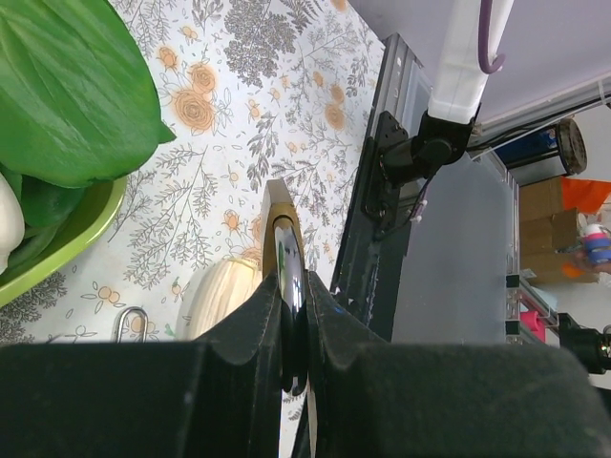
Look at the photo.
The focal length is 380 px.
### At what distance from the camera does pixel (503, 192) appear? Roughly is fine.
Maybe 36in.

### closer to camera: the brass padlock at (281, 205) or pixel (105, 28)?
It's the brass padlock at (281, 205).

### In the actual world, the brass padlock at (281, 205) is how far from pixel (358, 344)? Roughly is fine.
Roughly 3in.

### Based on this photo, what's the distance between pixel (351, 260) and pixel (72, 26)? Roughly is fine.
Roughly 15in.

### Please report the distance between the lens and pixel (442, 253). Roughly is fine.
Estimated at 26in.

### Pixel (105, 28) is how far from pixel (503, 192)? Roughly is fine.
I get 38in.

